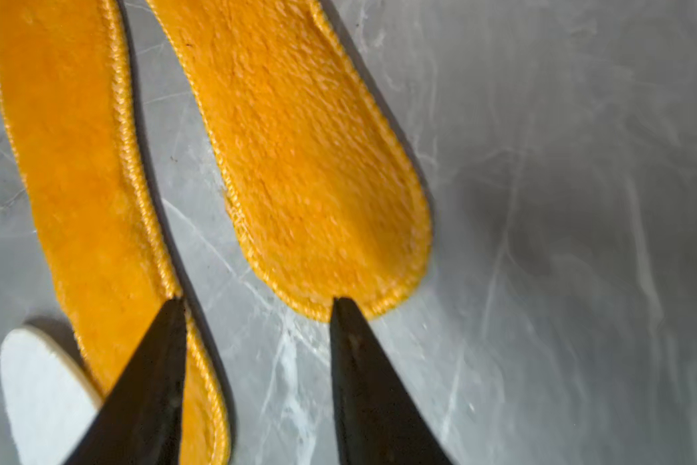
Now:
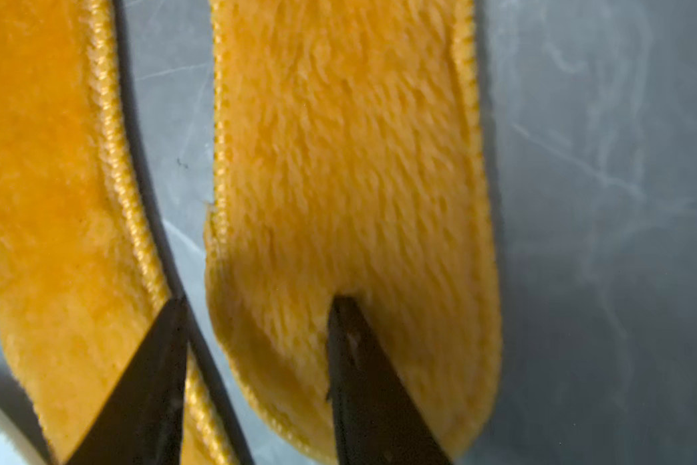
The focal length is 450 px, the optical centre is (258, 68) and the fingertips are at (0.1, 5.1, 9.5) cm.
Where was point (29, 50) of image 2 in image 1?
[73, 85]
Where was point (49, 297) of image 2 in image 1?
[85, 252]
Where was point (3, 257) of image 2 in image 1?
[54, 227]
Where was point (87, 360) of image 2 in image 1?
[111, 294]
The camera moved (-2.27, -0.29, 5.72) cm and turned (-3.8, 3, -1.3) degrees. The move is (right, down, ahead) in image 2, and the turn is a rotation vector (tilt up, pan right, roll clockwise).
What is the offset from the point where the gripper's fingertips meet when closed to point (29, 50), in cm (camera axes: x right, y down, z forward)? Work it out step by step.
Match in image 1: (73, 85)
Lens distortion: small
With the camera's turn undone = (73, 85) rotated by (3.8, -3, 1.3) degrees = (45, 51)
Parallax in x = 45 − 29 = 16 px
Pixels from centre = 45 − 258 = -213 px
Depth = (focal length × move right − pixels from centre × move ahead) / parallax = (450 × (-2.27) − (-213) × 5.72) / 16 = (-1021.5 − (-1218.36)) / 16 = 196.86 / 16 = 12.3 cm
Right of the camera = (x − centre x) × depth / focal length = (29 − 258) × 12.3 / 450 = -6.3 cm
Down from the camera = (y − centre y) × depth / focal length = (50 − 68) × 12.3 / 450 = -0.5 cm
From the fingertips = (right, down, depth) − fingertips = (-6.3, -0.5, 12.3) − (0.1, 5.1, 9.5) = (-6.4, -5.6, 2.8) cm
Is that point where the fingertips would close? no
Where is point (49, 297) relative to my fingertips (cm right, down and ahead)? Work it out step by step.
Match in image 1: (85, 252)
Lens distortion: small
With the camera's turn undone = (85, 252) rotated by (3.8, -3, 1.3) degrees = (58, 217)
Parallax in y = 217 − 297 = -80 px
Pixels from centre = 217 − 68 = 149 px
Depth = (focal length × move down − pixels from centre × move ahead) / parallax = (450 × (-0.29) − 149 × 5.72) / (-80) = (-130.5 − 852.28) / (-80) = -982.78 / (-80) = 12.3 cm
Right of the camera ≈ -5.7 cm
Down from the camera ≈ 5.8 cm
From the fingertips = (right, down, depth) − fingertips = (-5.7, 5.8, 12.3) − (0.1, 5.1, 9.5) = (-5.8, 0.7, 2.8) cm
Is that point where the fingertips would close? no
